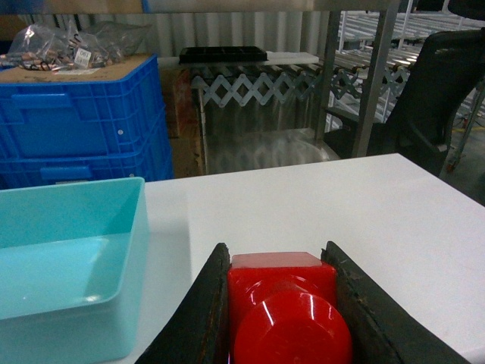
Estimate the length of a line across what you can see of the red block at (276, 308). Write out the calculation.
Real size: about 2.6 cm
Edge pixels: (229, 308), (334, 308)
Apparent size = 334 - 229 = 105 px
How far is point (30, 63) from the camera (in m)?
0.74
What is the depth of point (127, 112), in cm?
64.3
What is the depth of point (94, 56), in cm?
78.5
